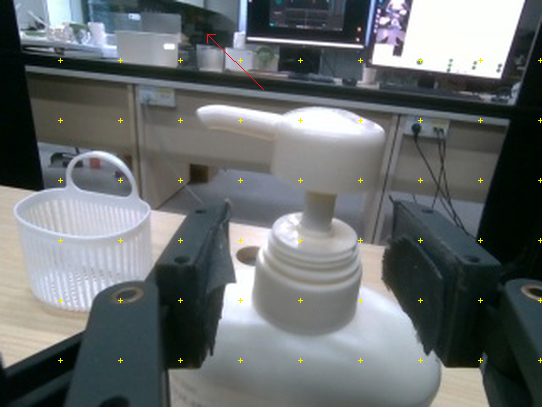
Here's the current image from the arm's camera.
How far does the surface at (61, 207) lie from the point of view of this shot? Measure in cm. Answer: 42.0
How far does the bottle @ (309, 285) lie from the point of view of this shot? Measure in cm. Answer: 9.1
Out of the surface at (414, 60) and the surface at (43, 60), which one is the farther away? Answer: surface at (414, 60)
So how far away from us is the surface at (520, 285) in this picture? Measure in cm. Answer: 6.8
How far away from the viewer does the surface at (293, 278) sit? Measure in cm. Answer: 9.2
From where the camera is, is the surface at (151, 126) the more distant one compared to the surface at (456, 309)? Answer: yes
